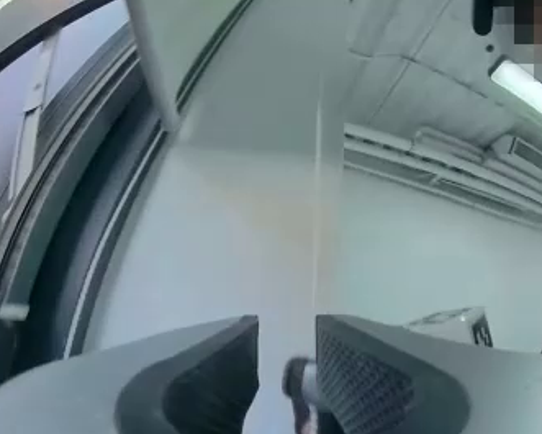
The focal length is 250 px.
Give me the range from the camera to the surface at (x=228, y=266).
Approx. 0.247 m.

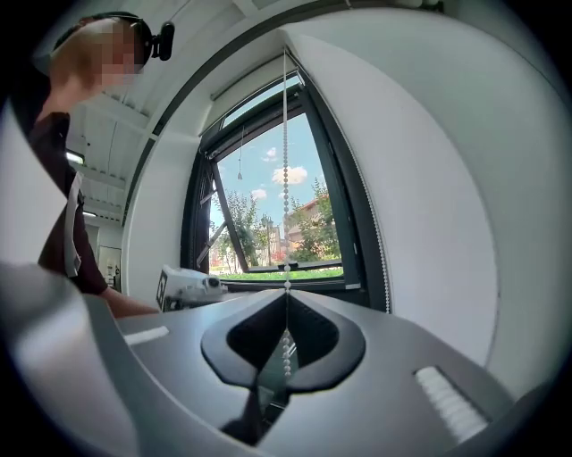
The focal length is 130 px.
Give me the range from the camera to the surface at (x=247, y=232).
Approx. 0.734 m.

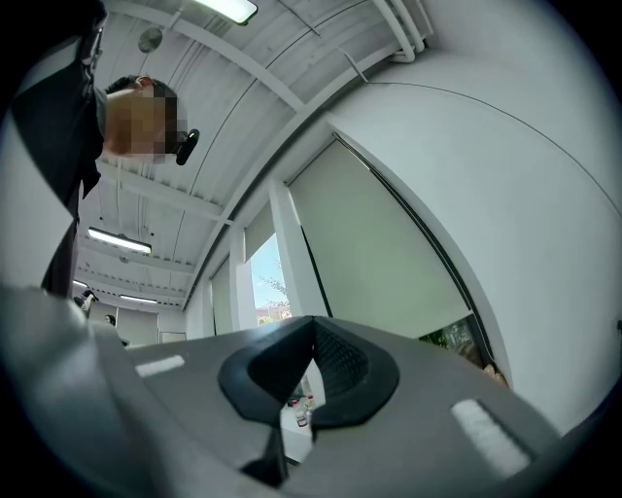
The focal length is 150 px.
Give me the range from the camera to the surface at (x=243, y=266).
Approx. 1.521 m.

